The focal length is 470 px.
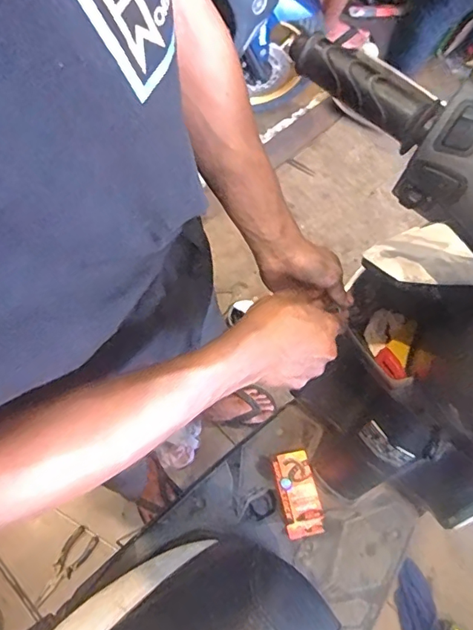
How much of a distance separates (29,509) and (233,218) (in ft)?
1.065

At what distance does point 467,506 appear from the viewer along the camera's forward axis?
0.783 meters

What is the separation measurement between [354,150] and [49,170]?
188.5 centimetres

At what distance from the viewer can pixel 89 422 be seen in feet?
0.998

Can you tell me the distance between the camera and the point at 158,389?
0.337m

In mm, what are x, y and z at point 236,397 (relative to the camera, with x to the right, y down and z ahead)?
(-1, 238, 1365)

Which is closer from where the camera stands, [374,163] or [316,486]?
[316,486]

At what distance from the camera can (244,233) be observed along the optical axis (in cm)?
50.2

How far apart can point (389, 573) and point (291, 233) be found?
0.793 metres

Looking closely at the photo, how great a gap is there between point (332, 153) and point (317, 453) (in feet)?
4.297

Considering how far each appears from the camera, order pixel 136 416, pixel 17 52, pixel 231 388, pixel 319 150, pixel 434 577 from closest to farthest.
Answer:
pixel 17 52 < pixel 136 416 < pixel 231 388 < pixel 434 577 < pixel 319 150

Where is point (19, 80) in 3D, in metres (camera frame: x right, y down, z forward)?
(-0.084, -0.091, 0.183)

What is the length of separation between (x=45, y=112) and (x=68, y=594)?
138.8 centimetres

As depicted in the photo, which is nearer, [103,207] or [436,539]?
[103,207]

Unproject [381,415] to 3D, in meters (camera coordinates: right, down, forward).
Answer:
(0.234, 0.161, 0.762)

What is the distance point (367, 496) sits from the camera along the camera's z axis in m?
1.037

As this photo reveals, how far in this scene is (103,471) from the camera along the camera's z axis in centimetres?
30.6

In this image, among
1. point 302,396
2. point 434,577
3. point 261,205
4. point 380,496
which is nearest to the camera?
point 261,205

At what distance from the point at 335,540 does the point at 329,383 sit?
353 millimetres

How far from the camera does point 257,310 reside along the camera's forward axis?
41.6 cm

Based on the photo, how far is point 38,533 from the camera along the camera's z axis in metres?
1.332

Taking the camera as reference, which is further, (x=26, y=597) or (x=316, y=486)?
(x=26, y=597)

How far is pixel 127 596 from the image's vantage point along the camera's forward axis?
0.663m
